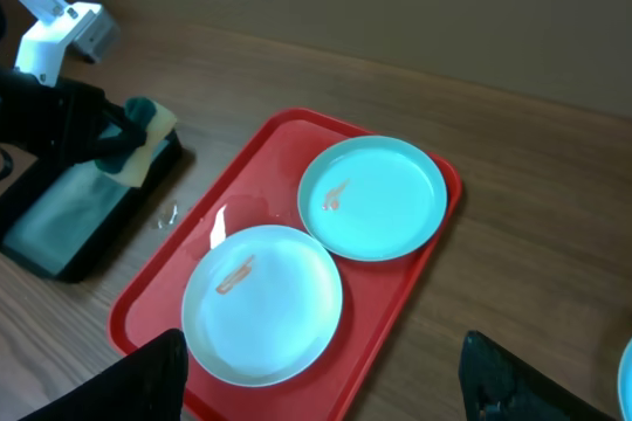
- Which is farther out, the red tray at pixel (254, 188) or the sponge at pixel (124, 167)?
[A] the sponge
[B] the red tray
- B
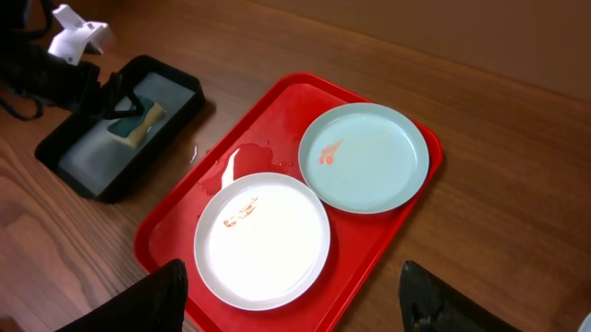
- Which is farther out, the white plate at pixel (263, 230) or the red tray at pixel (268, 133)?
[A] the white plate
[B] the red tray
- B
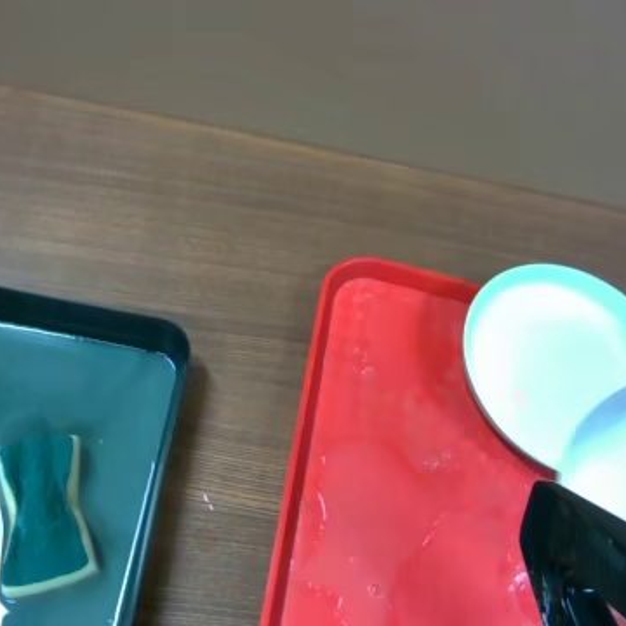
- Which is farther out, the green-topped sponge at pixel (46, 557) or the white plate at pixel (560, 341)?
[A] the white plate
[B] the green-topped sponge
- A
